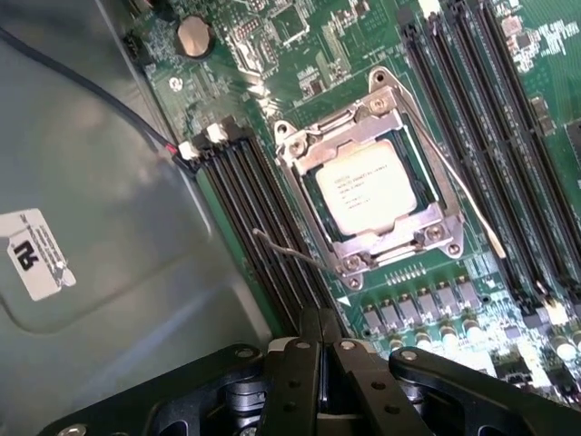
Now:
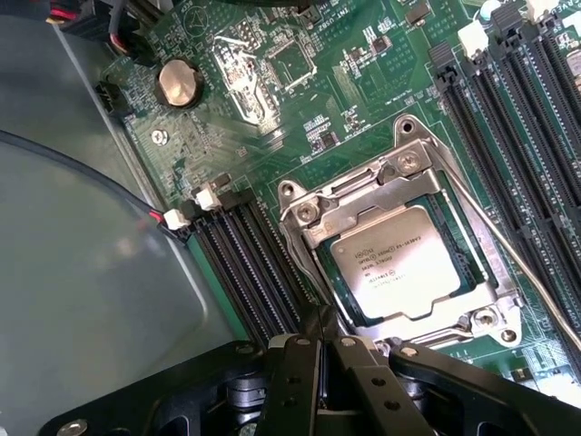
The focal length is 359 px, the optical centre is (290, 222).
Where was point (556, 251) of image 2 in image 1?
[489, 177]
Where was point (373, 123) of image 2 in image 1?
[353, 73]
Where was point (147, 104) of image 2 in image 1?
[166, 55]
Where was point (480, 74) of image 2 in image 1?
[436, 34]
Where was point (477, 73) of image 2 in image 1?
[434, 33]
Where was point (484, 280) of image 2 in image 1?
[435, 200]
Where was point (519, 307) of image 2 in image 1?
[462, 225]
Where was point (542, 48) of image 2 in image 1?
[482, 14]
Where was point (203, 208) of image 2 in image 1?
[212, 140]
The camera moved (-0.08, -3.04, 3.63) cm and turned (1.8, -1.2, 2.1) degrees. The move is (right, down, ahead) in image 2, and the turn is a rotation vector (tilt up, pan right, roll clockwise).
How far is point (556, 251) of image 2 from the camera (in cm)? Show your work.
In image 1: (489, 177)
Lens distortion: small
Without the rotation = (489, 177) rotated by (-1.8, 1.2, -2.1) degrees = (497, 180)
Disparity in y = 180 − 251 = -71 px
Pixels from centre = 180 − 222 = -42 px
Depth = (focal length × move down − pixels from centre × move ahead) / disparity = (359 × (-3.04) − (-42) × 3.63) / (-71) = (-1091.36 − (-152.46)) / (-71) = -938.9 / (-71) = 13.2 cm
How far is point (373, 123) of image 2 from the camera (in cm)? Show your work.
In image 1: (353, 73)
Lens distortion: small
Without the rotation = (353, 73) rotated by (-1.8, 1.2, -2.1) degrees = (355, 83)
Disparity in y = 83 − 123 = -40 px
Pixels from centre = 83 − 222 = -139 px
Depth = (focal length × move down − pixels from centre × move ahead) / disparity = (359 × (-3.04) − (-139) × 3.63) / (-40) = (-1091.36 − (-504.57)) / (-40) = -586.79 / (-40) = 14.7 cm
